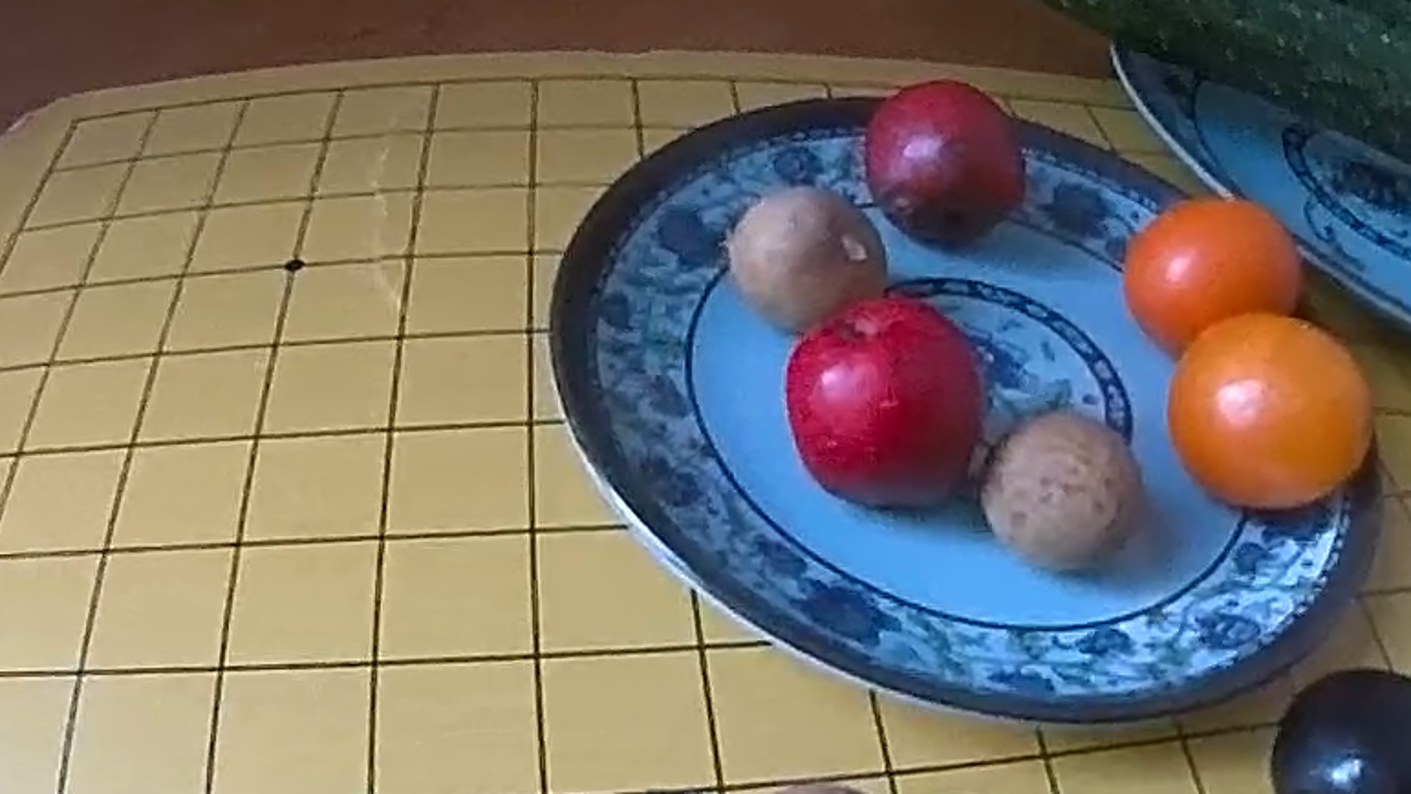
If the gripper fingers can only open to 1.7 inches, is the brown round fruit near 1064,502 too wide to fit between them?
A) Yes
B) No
B)
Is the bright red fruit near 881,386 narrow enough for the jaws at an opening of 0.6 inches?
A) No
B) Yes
A)
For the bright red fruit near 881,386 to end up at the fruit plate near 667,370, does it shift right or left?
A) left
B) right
A)
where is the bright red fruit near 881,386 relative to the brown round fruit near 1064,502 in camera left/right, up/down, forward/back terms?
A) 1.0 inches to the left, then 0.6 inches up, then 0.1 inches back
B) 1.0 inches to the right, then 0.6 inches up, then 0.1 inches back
A)
